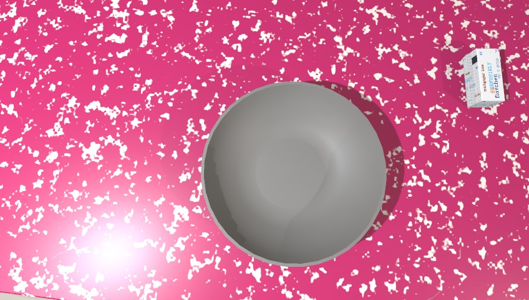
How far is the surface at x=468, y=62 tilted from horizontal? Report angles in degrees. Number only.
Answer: 90
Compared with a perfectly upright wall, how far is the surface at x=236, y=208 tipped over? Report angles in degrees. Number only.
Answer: 49
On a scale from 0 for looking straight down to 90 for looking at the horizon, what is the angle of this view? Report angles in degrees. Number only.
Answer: 9
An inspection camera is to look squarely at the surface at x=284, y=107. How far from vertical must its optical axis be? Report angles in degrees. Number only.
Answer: 44
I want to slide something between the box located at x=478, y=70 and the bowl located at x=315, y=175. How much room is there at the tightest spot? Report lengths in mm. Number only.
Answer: 127
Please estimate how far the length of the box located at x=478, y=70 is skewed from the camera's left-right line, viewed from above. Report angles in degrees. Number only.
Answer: 90
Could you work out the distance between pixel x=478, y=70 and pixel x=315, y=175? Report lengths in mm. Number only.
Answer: 209
